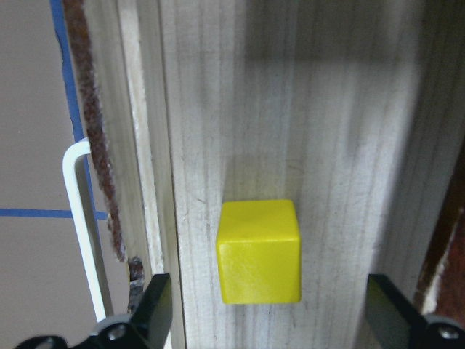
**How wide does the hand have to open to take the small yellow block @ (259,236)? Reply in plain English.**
Around 1.8 inches, I'd say.

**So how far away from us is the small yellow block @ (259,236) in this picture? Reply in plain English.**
Roughly 7.5 inches from the viewpoint.

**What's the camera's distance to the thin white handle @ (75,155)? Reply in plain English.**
Roughly 7.5 inches.

